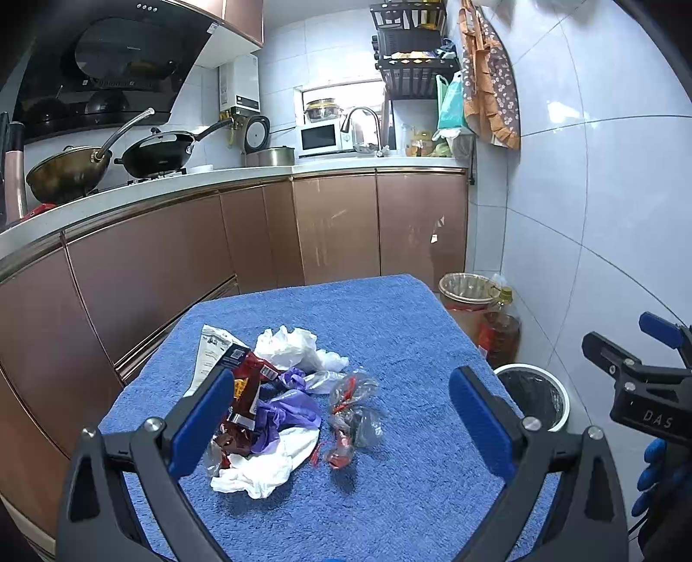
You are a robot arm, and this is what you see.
(1) Which object, the surface at (177, 169) or the trash at pixel (277, 402), has more distance to the camera? Answer in a sentence.
Solution: The surface at (177, 169), it's more distant.
(2) Which has more distance from the camera: the surface at (355, 176) or the surface at (325, 252)? Answer in a sentence.
Solution: The surface at (325, 252) is more distant.
(3) quick q: the surface at (418, 273) under 0.6 meters from the cam?
Solution: no
